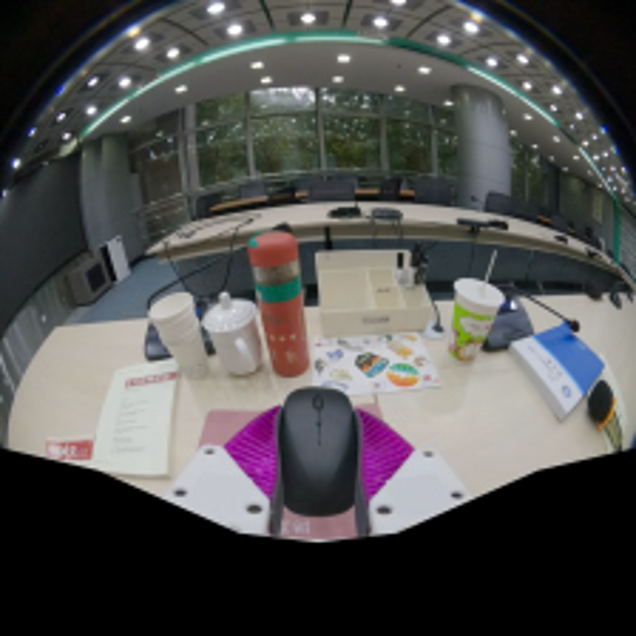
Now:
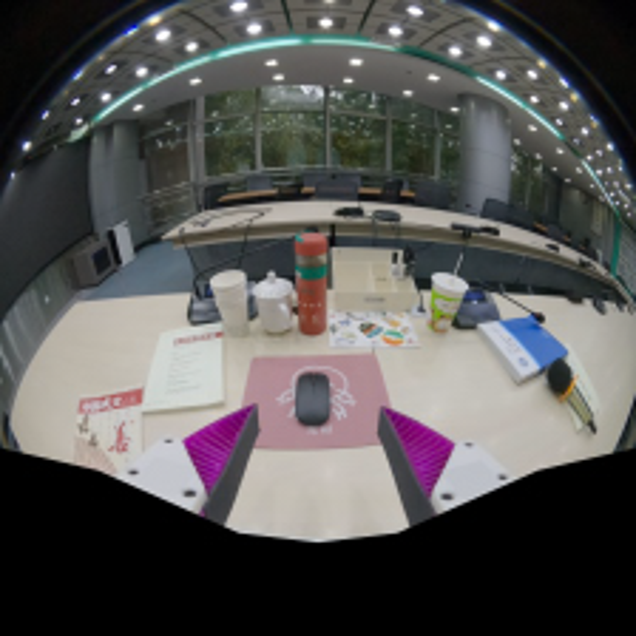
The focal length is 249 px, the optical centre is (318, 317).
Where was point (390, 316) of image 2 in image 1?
[397, 341]
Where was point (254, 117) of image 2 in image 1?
[244, 123]
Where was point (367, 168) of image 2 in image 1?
[364, 169]
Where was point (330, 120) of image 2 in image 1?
[323, 123]
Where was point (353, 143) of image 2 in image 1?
[348, 146]
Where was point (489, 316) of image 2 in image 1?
[521, 330]
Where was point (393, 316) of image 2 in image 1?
[401, 341]
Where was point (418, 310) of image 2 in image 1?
[434, 330]
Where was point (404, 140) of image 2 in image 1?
[399, 140]
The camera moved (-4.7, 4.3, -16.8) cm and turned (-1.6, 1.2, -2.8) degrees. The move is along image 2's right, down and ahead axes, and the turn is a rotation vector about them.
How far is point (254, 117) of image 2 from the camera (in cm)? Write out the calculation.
Match in image 1: (244, 123)
Lens distortion: too large to triangulate
Depth by eye ≈ 351.4 cm
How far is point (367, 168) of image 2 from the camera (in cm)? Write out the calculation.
Match in image 1: (364, 169)
Lens distortion: too large to triangulate
Depth by eye ≈ 447.2 cm
